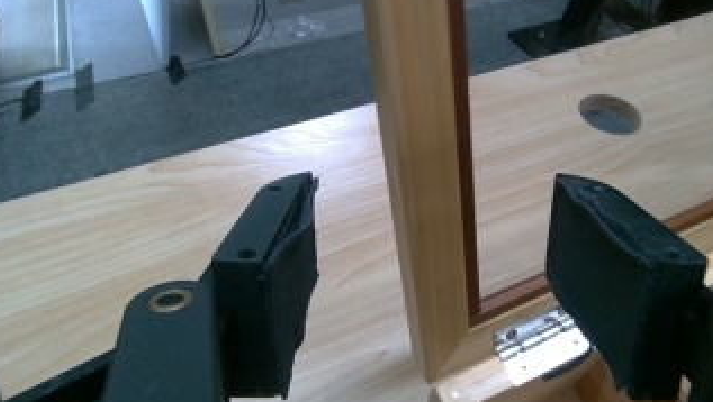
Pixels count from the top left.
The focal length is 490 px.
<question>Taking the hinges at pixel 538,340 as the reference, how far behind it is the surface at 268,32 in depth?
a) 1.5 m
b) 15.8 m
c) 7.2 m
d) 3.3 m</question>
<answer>a</answer>
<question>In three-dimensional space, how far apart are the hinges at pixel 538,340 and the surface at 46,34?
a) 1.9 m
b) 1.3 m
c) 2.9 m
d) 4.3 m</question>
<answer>a</answer>
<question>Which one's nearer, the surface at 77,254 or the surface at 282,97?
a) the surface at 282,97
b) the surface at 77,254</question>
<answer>b</answer>
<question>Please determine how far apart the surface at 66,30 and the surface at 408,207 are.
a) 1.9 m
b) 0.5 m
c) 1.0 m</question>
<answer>a</answer>
